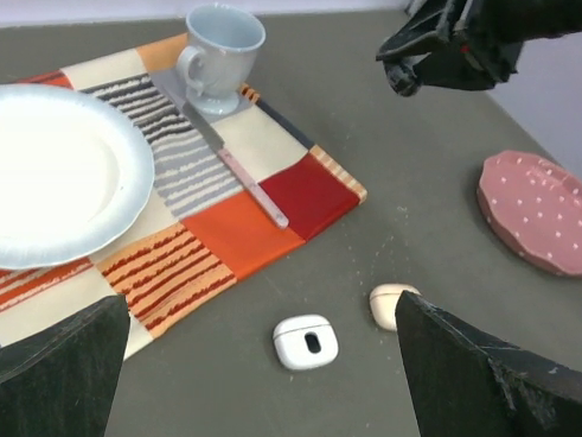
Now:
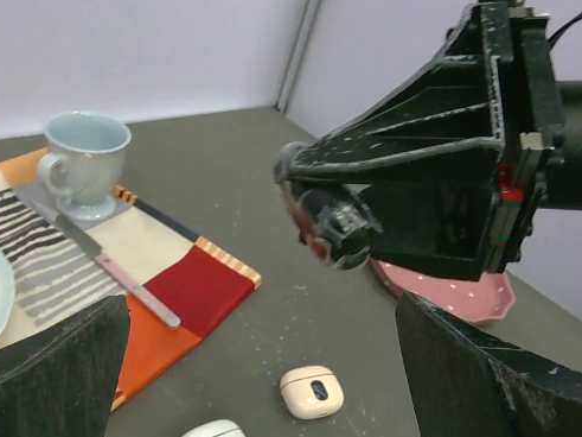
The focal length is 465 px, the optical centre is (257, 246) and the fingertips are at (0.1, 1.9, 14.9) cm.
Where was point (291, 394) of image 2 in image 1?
[378, 306]
